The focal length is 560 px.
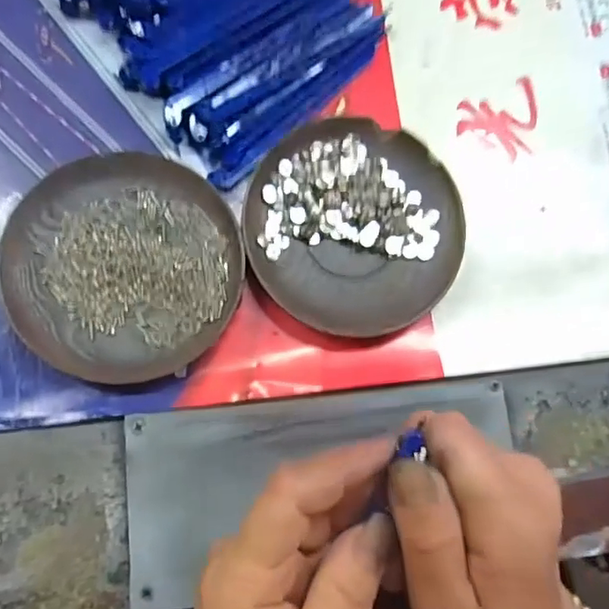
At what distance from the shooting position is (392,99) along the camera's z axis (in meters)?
0.333

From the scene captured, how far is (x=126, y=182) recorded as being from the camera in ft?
0.963

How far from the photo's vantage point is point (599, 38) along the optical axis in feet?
1.170

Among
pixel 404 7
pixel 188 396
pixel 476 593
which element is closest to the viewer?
pixel 476 593

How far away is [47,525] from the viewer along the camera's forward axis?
0.267 m

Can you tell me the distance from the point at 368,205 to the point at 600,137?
0.153 meters

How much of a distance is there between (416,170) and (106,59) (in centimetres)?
18.2

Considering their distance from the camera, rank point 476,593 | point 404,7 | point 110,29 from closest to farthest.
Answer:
point 476,593, point 110,29, point 404,7

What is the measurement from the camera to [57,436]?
10.81 inches

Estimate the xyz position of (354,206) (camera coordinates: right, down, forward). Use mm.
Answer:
(26, -51, 301)

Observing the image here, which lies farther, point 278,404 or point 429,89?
point 429,89

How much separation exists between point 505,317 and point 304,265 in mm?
113

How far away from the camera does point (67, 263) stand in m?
0.280

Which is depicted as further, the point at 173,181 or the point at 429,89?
the point at 429,89

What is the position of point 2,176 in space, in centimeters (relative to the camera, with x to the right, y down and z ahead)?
(-16.0, -6.8, 29.6)

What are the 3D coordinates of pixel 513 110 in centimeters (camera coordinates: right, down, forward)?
(12.1, -11.3, 34.0)

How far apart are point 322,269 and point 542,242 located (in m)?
0.129

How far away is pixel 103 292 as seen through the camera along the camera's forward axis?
282 millimetres

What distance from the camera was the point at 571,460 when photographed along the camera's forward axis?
1.009 feet

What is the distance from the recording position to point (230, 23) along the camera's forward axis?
305mm

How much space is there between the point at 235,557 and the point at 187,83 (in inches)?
9.24

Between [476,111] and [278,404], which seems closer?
[278,404]

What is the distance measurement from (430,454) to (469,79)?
0.241 meters
